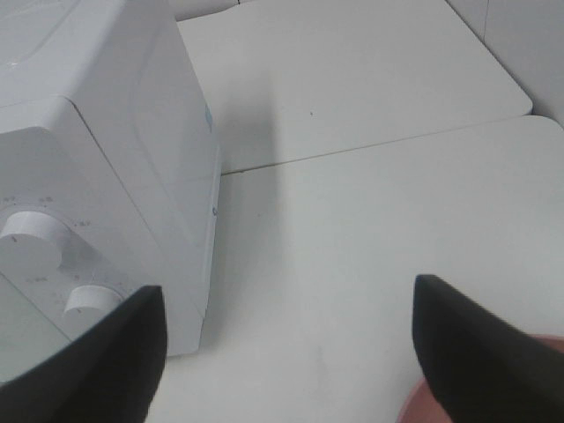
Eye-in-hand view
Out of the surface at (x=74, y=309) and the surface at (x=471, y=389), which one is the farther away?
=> the surface at (x=74, y=309)
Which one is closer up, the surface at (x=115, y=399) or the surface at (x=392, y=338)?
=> the surface at (x=115, y=399)
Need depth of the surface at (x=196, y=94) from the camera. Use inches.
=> around 20.4 inches
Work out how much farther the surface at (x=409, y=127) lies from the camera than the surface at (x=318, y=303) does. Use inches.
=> around 6.2 inches
